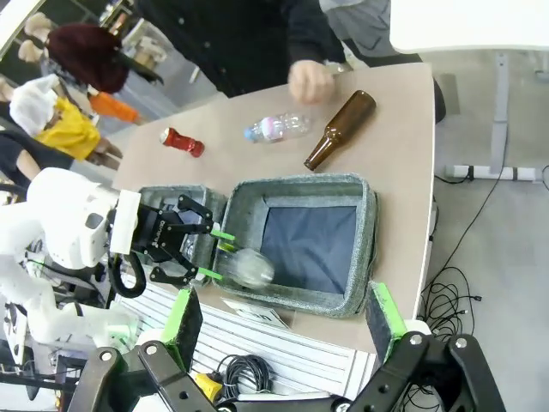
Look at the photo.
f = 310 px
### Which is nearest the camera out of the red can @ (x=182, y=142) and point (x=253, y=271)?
Point (x=253, y=271).

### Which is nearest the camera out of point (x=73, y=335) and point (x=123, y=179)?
Point (x=73, y=335).

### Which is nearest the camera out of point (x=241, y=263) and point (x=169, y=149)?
Point (x=241, y=263).

